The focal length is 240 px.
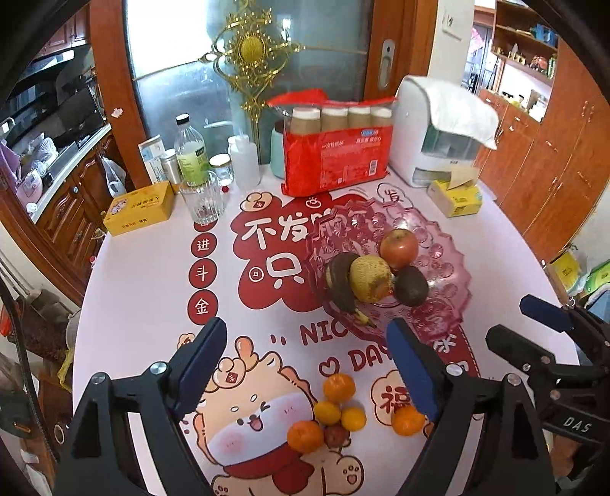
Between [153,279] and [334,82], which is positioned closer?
[153,279]

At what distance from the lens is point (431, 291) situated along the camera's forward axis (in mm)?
352

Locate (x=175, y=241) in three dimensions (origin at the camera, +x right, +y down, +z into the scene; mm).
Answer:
(-264, -36, 434)

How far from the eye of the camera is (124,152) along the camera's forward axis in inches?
17.47

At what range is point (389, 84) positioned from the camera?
491mm

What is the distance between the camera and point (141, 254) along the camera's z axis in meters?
0.411

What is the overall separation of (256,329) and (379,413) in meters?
0.219

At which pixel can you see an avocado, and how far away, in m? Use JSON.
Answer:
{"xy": [411, 286], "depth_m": 0.323}

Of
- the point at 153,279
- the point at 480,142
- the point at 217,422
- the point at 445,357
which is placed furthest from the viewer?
the point at 480,142

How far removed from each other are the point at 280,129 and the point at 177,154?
24.7cm

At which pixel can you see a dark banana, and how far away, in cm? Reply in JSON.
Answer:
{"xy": [337, 280], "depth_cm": 30.9}

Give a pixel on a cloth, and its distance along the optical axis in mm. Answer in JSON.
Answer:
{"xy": [463, 113], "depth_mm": 377}

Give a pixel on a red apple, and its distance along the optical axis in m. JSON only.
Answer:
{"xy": [398, 244], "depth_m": 0.363}

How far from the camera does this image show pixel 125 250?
0.416 meters

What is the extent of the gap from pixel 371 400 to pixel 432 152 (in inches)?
21.46

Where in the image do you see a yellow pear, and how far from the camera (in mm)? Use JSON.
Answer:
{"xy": [371, 278], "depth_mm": 313}

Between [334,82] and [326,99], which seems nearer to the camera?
[326,99]

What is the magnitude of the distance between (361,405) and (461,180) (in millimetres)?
544

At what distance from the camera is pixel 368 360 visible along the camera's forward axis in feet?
1.011

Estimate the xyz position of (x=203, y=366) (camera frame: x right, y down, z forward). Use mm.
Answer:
(-41, 44, 83)

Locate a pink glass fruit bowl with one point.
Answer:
(446, 263)

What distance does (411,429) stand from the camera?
21.7 cm

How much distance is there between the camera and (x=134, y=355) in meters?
0.286
